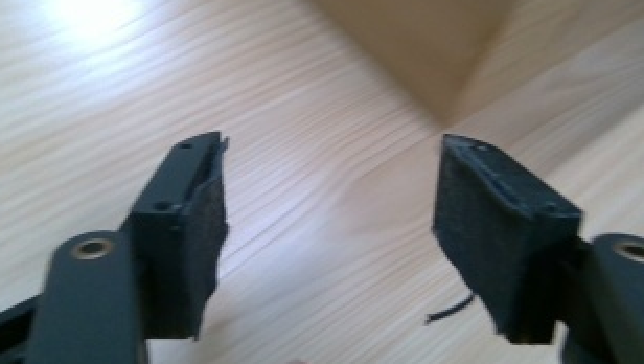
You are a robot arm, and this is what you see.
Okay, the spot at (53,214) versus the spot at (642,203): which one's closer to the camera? The spot at (53,214).
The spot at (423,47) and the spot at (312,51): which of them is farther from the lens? The spot at (312,51).
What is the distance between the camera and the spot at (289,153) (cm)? Around 15.7 cm.
